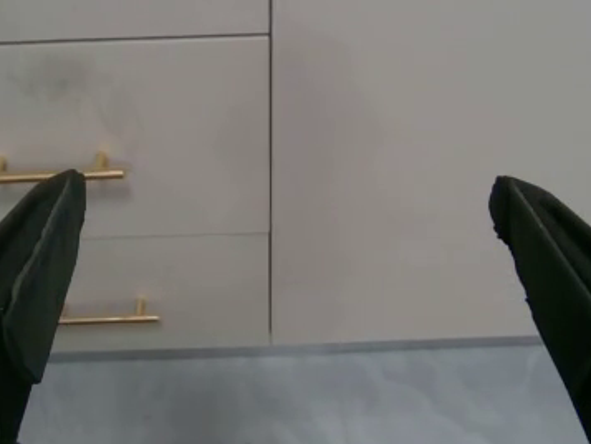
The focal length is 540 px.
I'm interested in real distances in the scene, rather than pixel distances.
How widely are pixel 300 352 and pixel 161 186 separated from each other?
396 mm

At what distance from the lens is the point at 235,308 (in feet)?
2.211

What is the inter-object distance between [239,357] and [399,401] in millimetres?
232

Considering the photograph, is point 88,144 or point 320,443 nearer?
point 88,144

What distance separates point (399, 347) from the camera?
2.689 feet

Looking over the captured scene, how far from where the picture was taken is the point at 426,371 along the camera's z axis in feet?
2.618

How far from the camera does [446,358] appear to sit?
2.667 feet

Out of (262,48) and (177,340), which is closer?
(262,48)

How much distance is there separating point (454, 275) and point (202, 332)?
32.0 centimetres

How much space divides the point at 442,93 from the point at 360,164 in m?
0.098

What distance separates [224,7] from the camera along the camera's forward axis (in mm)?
392

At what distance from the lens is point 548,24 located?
1.422ft

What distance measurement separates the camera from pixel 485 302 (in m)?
0.709

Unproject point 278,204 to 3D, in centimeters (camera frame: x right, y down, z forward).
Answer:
(-1.8, -1.8, 54.9)

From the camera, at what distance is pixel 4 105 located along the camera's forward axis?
430mm

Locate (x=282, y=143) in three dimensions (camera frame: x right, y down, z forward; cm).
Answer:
(-1.3, -7.2, 49.2)

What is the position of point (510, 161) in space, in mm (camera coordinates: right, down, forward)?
(204, -58, 535)

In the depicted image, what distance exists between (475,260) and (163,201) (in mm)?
361

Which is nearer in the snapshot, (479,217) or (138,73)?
(138,73)

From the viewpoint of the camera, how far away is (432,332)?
0.746 m

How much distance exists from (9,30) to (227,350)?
0.541 meters
